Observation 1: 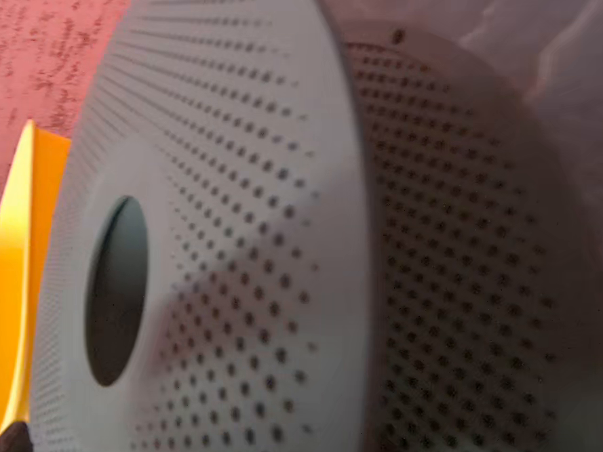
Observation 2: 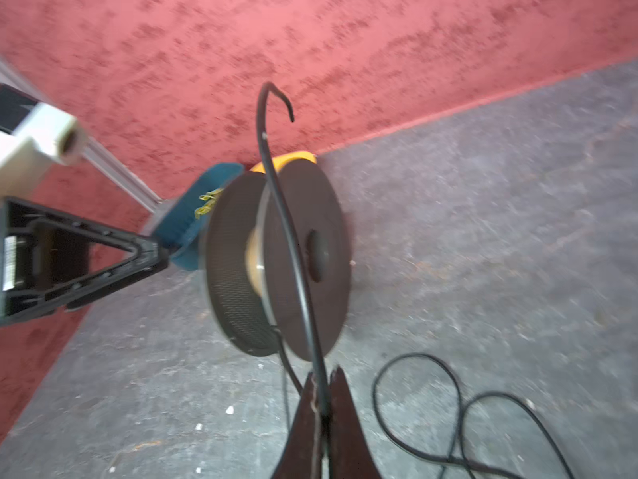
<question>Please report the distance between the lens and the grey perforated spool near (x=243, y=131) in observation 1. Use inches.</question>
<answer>Approximately 3.5 inches.</answer>
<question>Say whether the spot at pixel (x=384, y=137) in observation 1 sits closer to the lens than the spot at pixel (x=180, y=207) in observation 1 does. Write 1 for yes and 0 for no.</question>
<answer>0</answer>
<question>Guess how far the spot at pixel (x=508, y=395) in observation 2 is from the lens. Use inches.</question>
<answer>Its depth is about 9.6 inches.</answer>
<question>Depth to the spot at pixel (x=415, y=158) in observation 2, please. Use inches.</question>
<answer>18.0 inches from the camera.</answer>
